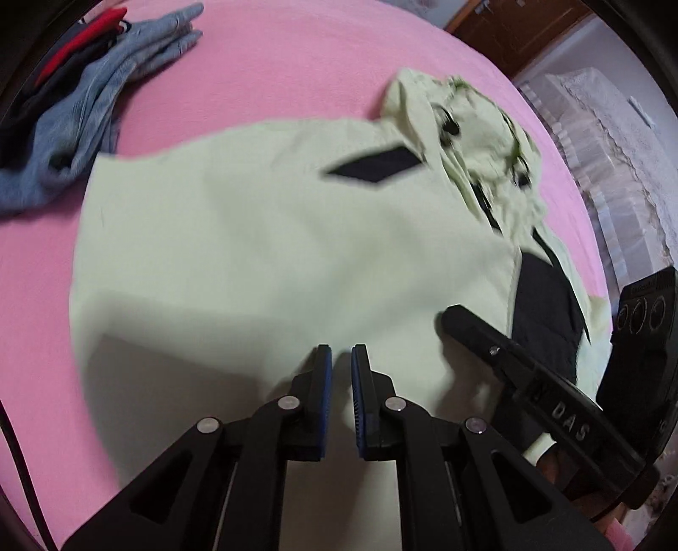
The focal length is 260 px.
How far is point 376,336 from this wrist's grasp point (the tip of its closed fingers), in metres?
0.022

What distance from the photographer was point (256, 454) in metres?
0.054

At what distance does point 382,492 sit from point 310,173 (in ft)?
0.607

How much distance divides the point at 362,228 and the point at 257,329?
75mm

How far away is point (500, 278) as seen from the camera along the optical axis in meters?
0.173

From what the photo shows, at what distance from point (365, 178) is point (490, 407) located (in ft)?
0.566

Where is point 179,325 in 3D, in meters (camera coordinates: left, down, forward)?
(0.071, 0.017, 0.101)

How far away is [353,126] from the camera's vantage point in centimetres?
15.1

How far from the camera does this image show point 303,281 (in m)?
0.122

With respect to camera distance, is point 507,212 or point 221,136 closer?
point 221,136

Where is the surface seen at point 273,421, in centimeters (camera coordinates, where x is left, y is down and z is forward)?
(1.9, 3.9, 6.7)

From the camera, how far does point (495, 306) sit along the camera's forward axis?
0.165 m

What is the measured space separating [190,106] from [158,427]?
0.194 meters

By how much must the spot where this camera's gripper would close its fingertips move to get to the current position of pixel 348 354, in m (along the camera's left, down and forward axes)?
(-0.005, -0.002, -0.006)

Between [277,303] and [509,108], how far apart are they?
25.90 inches

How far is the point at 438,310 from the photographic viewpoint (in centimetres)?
14.7

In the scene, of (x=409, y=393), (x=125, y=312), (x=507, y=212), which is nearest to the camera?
(x=125, y=312)

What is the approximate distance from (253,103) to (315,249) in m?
0.119

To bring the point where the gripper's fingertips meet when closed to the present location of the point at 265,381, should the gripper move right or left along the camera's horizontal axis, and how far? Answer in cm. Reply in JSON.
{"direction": "left", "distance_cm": 3.3}

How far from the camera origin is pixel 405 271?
14.2 cm

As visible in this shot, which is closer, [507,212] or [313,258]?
[313,258]

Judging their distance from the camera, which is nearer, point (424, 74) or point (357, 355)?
point (357, 355)

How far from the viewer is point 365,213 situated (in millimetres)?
140

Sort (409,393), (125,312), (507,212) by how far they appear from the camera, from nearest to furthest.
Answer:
(125,312)
(409,393)
(507,212)

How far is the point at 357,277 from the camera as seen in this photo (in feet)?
0.435

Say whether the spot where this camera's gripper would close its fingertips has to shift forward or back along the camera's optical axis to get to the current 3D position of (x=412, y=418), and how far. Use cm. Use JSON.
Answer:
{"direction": "back", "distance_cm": 6.2}

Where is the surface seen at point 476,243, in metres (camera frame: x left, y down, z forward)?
(-0.098, -0.031, 0.166)
